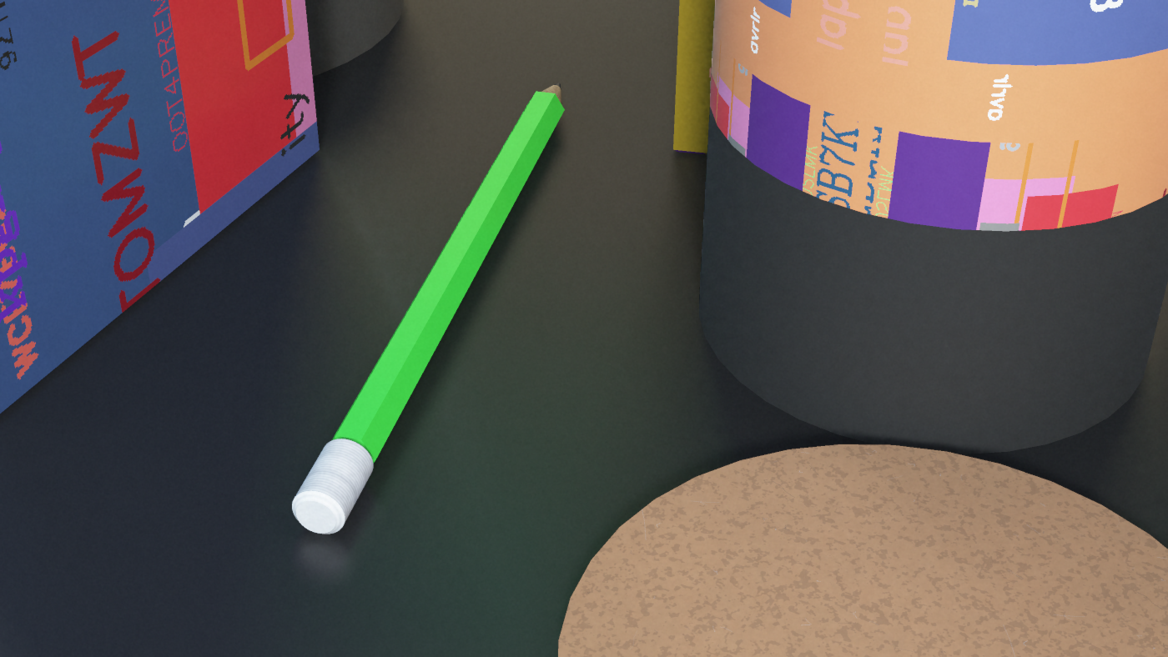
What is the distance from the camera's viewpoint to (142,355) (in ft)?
0.89

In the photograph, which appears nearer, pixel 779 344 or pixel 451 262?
pixel 779 344

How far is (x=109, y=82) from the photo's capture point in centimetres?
26.2

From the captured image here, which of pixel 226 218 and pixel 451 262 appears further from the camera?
pixel 226 218

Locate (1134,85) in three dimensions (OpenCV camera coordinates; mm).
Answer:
(73, -32, 219)

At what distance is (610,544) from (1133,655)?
70mm

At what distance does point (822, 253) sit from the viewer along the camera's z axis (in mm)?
240

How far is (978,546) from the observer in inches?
9.00

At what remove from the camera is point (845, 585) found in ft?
0.73

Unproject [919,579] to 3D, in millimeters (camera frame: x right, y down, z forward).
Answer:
(46, 34, 223)

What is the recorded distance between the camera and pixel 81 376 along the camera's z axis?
26.7 cm

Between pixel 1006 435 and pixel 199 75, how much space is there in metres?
0.15

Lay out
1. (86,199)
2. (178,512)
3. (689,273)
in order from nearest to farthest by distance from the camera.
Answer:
(178,512) < (86,199) < (689,273)

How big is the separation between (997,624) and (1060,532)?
22 mm

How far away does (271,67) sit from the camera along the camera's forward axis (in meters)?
0.30

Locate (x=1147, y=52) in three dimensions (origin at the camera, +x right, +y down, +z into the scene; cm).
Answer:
(7.4, -3.7, 21.7)

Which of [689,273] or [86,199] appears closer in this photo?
[86,199]

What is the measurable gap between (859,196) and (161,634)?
0.11 metres

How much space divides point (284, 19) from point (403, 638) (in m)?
0.13

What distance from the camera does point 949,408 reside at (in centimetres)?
24.7

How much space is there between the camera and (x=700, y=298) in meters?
0.28

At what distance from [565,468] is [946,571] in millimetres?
59

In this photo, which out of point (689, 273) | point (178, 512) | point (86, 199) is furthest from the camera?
point (689, 273)
